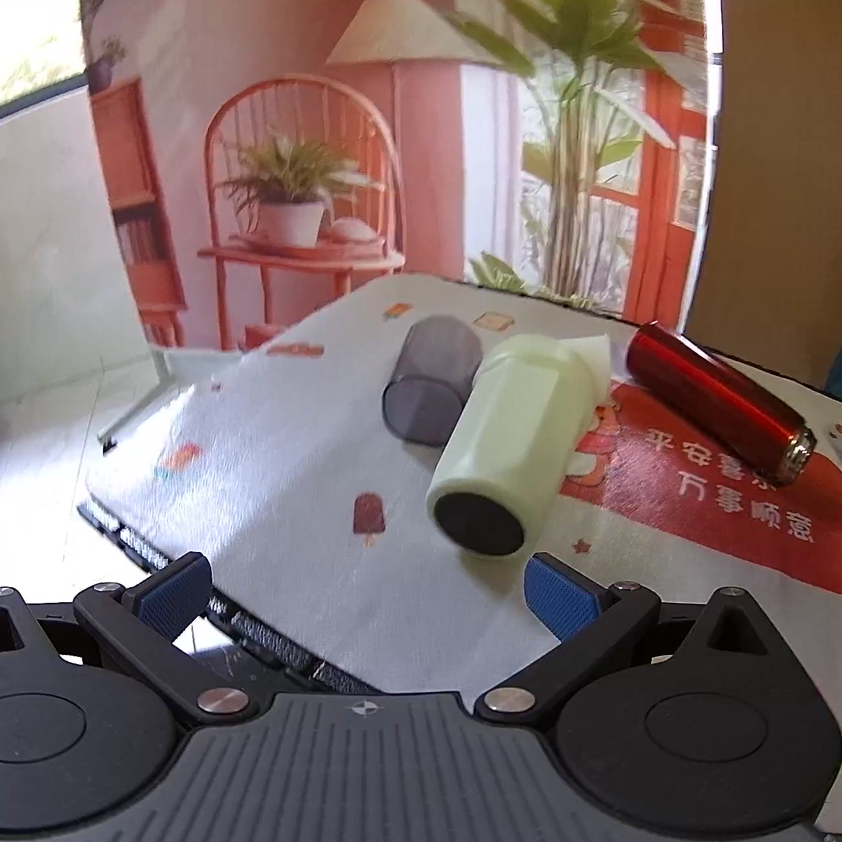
If the camera were centred on the smoky grey cup near [429, 382] and should pan to centre the red metal cup near [719, 401], which pan direction would be an error, right or left?
=> Left
In a horizontally flipped copy of this photo, which side of the pale green cup near [511, 444] would the red metal cup near [719, 401] be on: right or left?
=> Left
